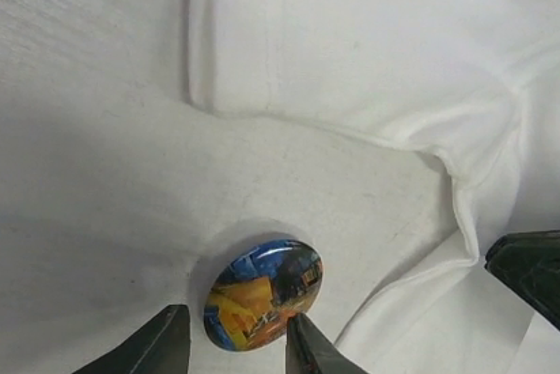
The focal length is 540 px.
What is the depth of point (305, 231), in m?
0.17
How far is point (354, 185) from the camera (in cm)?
17.3
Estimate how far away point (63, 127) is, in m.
0.12
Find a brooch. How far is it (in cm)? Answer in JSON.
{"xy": [263, 294], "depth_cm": 16.2}
